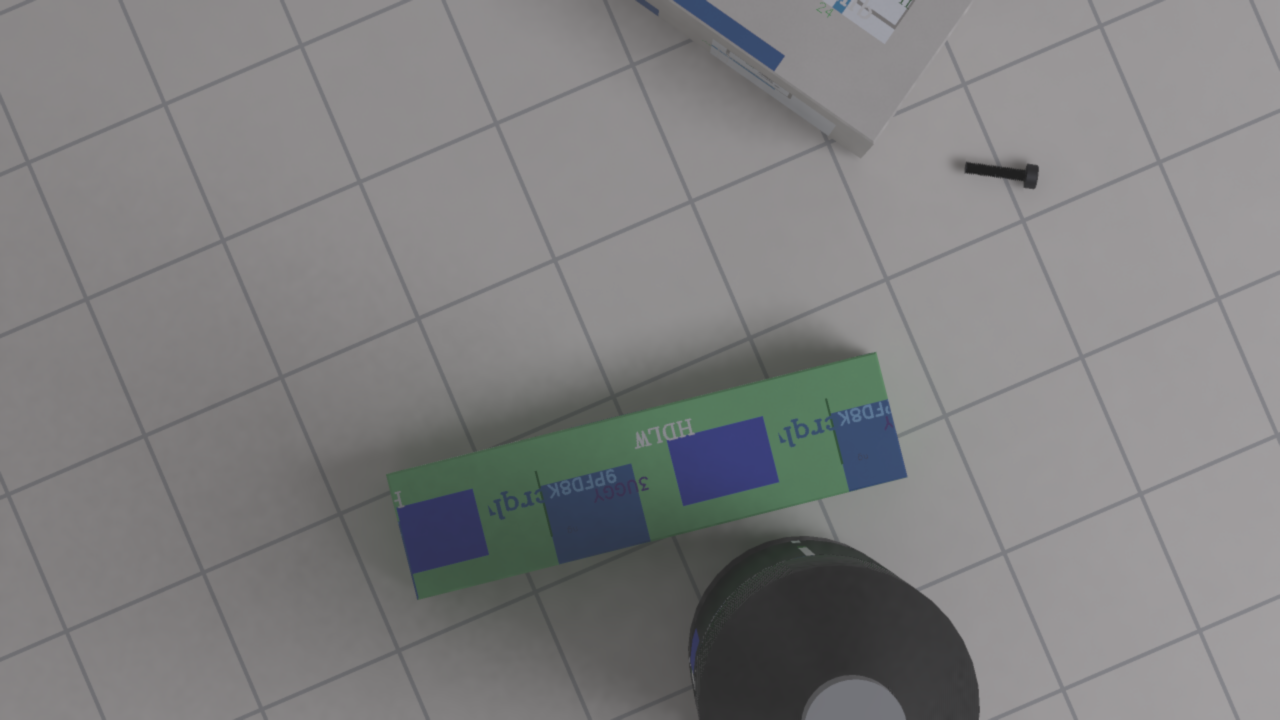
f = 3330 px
Check whether the distance from the camera to point (171, 594) is below 2.4 feet. Write 1 for yes and 0 for no.
Answer:
0
What's the z-distance of the bolt seen at (1006, 173) from the camera? A rough figure will do.
Answer:
4 feet
Tell me the distance from the viewpoint to point (878, 468). A rough figure will do.
Answer:
4 feet
i need the depth for the box seen at (646, 475)
A rough figure will do.
Answer:
4 feet
How far into the scene is point (571, 517), counting from the camera? A rough figure will do.
Answer:
4 feet
Work out how far point (558, 533) is from the camera's viewpoint. A rough figure will do.
Answer:
4 feet
